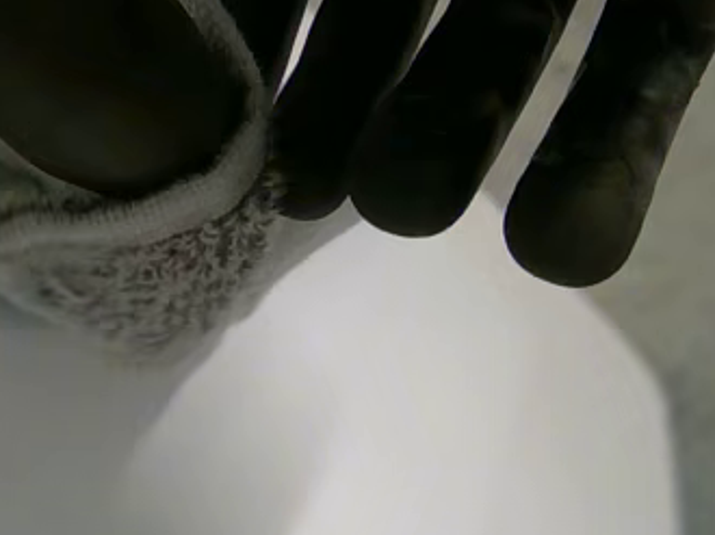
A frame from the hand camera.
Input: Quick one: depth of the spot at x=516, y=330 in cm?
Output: 52.9
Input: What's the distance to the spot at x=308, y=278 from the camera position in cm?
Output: 37.3
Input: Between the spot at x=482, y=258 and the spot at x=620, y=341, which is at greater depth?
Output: spot at x=620, y=341
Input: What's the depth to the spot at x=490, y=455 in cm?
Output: 39.7
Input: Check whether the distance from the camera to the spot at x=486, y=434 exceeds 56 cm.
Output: no
